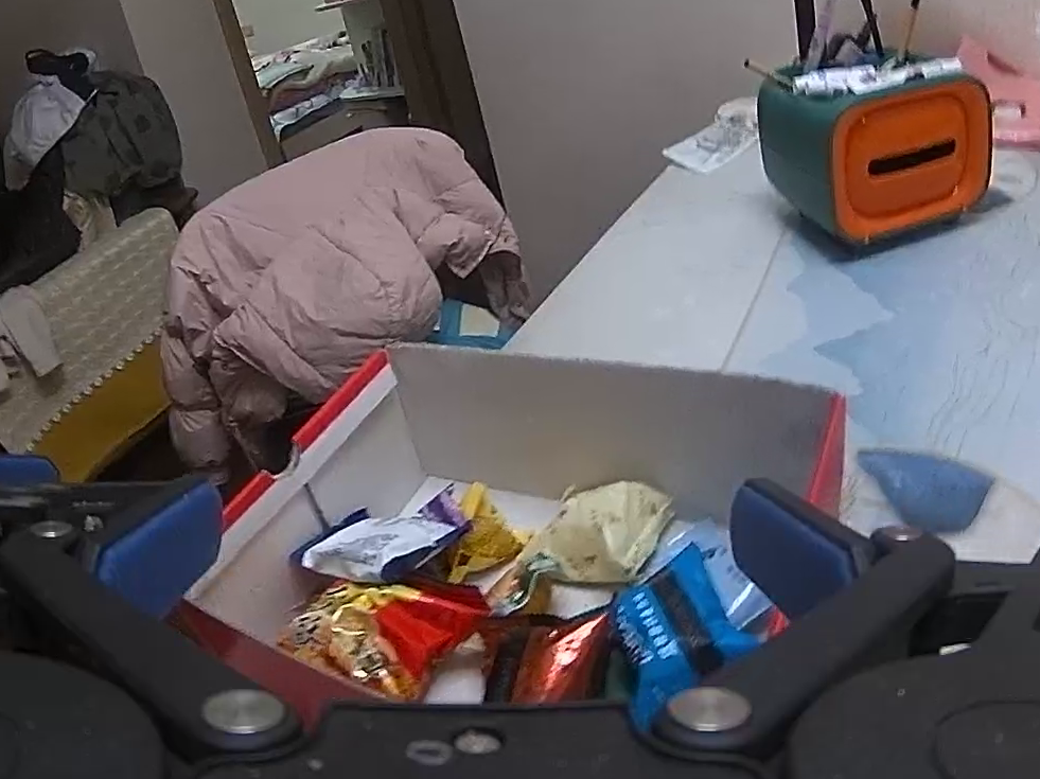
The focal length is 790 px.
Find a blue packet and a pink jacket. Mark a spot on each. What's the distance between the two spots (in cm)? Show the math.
Blue packet: pixel (675, 633), depth ≈ 32.4 cm
Pink jacket: pixel (311, 264), depth ≈ 108.3 cm
Gap across the image ≈ 37.7 cm
Depth gap = 108.3 − 32.4 = 75.9 cm
Straight-line distance = √(gap across the image² + depth gap²) = √(37.7² + 75.9²) = 84.7 cm
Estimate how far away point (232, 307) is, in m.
1.122
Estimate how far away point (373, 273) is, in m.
1.049
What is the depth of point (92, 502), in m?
0.168
